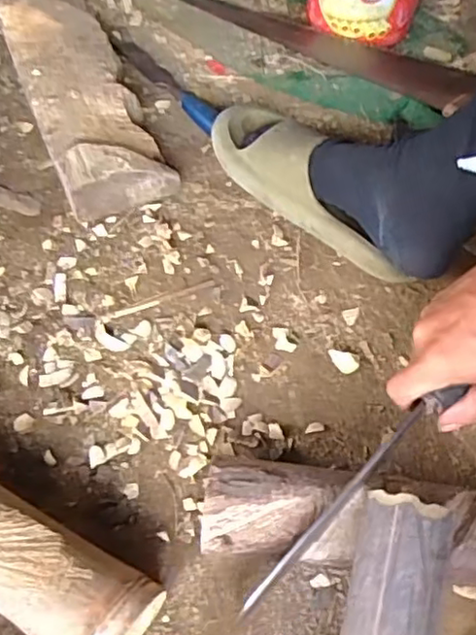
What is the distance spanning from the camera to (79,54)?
2.272 feet

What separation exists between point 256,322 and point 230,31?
0.377 m

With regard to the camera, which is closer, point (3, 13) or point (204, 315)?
point (204, 315)

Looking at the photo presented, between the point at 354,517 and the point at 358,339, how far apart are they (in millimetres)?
182

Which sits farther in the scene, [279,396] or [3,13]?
[3,13]

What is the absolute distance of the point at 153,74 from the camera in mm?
744

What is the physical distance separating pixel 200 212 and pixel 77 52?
0.709 feet

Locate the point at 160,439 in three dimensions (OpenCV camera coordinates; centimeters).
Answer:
(-6.3, 10.1, 53.3)

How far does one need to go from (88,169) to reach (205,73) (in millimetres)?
230

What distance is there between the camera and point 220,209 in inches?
25.92

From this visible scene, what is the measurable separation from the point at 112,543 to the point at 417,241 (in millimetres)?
350

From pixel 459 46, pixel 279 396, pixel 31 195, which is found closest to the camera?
pixel 279 396

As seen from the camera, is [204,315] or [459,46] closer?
[204,315]

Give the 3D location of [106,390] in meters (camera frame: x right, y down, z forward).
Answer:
(-0.113, 0.064, 0.564)

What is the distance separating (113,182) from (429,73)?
393 mm

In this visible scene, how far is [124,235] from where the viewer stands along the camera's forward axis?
642 mm

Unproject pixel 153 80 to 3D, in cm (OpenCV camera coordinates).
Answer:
(-9.3, -26.4, 73.9)

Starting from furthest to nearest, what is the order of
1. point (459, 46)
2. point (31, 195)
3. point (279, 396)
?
point (459, 46)
point (31, 195)
point (279, 396)

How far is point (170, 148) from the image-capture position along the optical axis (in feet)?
2.266

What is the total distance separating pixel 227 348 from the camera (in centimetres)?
57.3

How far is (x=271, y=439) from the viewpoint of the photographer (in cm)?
53.6

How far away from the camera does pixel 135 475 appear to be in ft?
1.713

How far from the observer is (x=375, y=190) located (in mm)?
560
